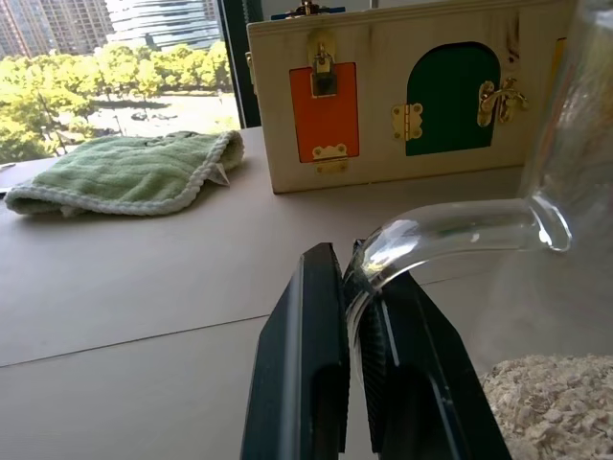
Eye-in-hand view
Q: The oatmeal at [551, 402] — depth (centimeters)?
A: 11.2 cm.
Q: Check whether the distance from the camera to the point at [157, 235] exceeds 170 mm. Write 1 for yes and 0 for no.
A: 1
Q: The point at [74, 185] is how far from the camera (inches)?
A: 12.8 in.
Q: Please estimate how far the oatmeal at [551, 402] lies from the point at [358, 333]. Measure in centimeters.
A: 7.8 cm.
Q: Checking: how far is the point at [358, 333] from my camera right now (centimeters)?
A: 7.7 cm.
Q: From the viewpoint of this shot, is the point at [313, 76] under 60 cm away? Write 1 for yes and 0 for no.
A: 1
